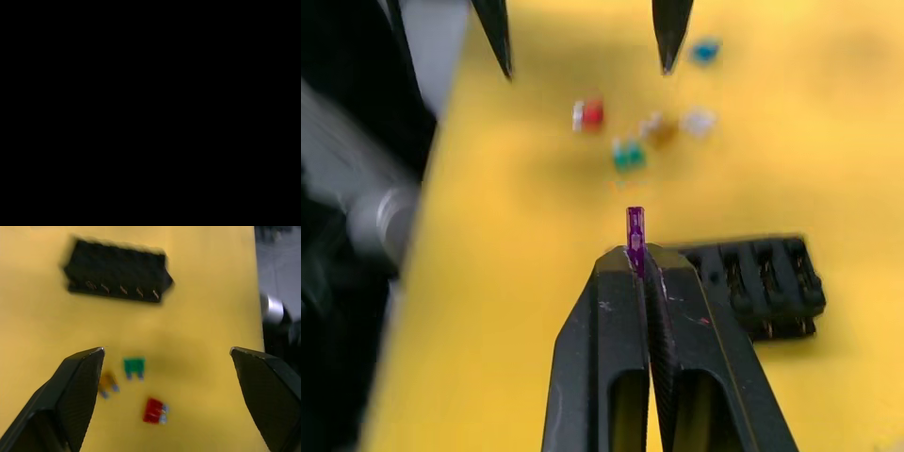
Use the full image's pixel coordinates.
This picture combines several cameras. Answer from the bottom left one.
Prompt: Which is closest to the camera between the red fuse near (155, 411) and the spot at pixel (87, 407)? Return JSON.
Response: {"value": "spot at pixel (87, 407)"}

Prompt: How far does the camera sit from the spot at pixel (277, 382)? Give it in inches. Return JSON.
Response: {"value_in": 2.6}

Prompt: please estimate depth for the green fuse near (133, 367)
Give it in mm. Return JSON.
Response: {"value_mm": 162}

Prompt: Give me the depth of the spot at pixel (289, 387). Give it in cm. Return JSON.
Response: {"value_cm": 6.1}

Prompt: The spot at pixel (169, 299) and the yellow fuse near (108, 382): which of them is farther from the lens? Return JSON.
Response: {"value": "spot at pixel (169, 299)"}

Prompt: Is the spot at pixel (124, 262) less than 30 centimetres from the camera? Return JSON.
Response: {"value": true}

